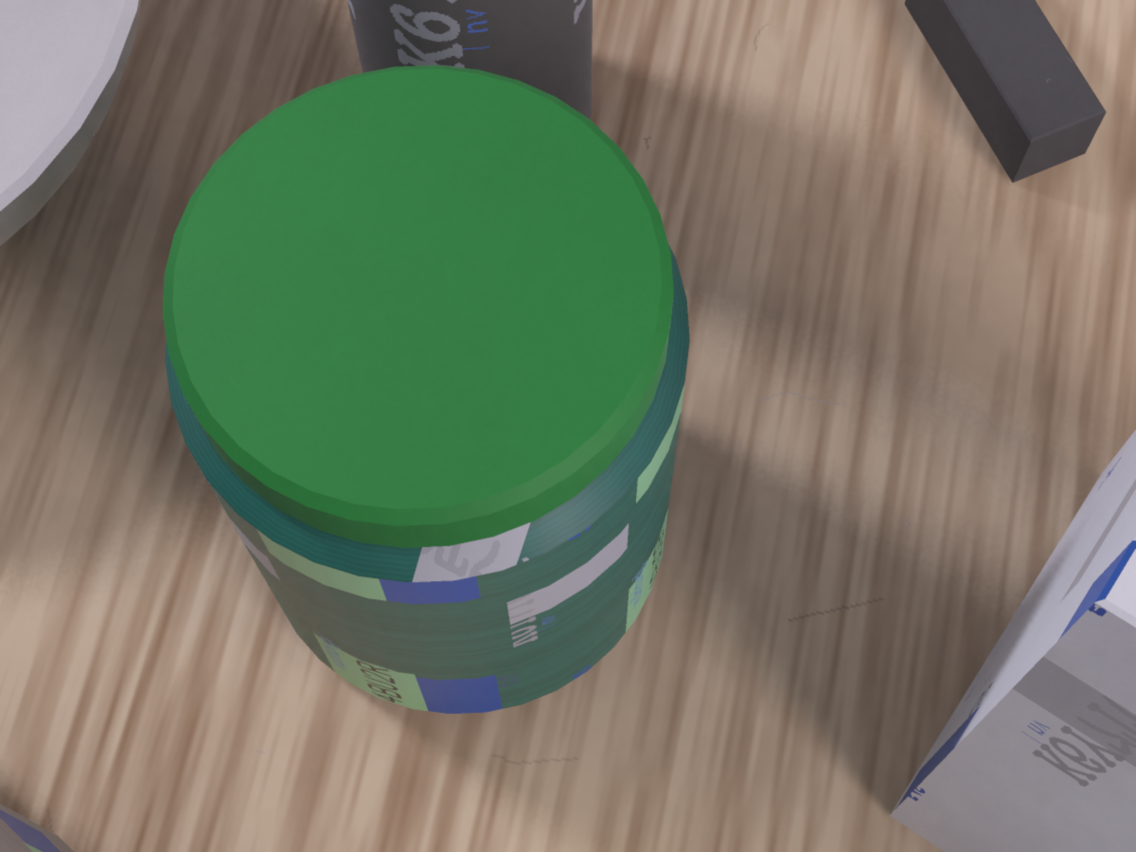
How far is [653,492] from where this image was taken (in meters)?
0.314

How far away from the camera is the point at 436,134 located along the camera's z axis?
293 mm

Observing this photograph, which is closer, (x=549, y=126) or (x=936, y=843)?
(x=549, y=126)

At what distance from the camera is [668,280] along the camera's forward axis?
0.932 ft

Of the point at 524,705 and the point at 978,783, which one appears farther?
the point at 524,705

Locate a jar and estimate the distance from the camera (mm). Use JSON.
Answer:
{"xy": [434, 379], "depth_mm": 277}

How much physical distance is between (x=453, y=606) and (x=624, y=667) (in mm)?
94

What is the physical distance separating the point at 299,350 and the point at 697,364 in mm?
151

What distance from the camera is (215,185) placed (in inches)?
11.41

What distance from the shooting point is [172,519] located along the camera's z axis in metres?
0.399

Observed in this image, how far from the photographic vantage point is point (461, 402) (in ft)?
0.903

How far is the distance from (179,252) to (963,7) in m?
0.220

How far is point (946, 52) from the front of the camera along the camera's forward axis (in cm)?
43.4

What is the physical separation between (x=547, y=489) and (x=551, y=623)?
0.199ft

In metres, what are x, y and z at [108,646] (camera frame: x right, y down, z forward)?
(-0.100, 0.048, 0.388)

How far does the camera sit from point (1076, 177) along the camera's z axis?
0.428 meters

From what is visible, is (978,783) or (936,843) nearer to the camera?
(978,783)

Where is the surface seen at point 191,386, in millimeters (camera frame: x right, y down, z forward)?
(-59, -6, 277)
